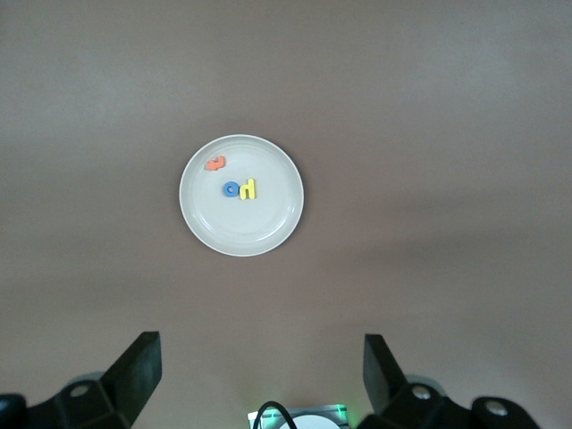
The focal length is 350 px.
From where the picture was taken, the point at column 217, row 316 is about 0.632 m away.
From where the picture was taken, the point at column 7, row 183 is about 0.563 m away.
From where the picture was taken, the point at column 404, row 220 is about 0.595 m away.
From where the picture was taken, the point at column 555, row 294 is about 0.636 m away.
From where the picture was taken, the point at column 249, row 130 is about 0.552 m away.
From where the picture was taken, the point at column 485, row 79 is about 0.541 m away.
